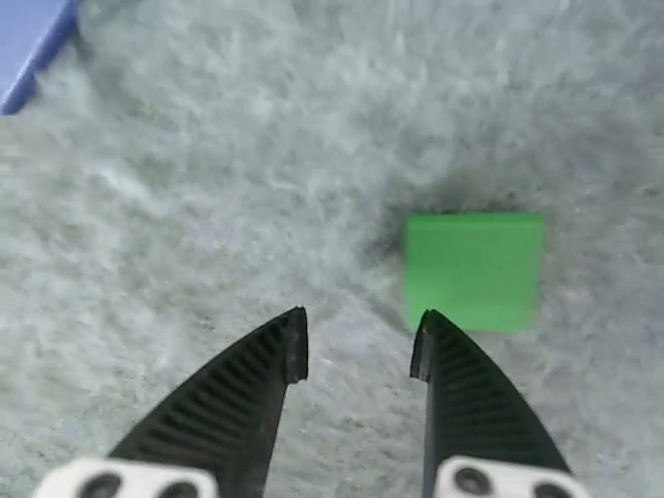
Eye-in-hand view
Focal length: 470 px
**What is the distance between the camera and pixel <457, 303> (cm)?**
13.6 cm.

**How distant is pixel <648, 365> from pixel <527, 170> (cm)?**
8.4 cm.

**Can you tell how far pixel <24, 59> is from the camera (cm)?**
11.2 cm.

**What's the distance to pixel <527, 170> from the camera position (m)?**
0.128 m.

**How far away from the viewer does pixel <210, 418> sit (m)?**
0.088 m.

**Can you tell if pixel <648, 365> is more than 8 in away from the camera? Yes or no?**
No.

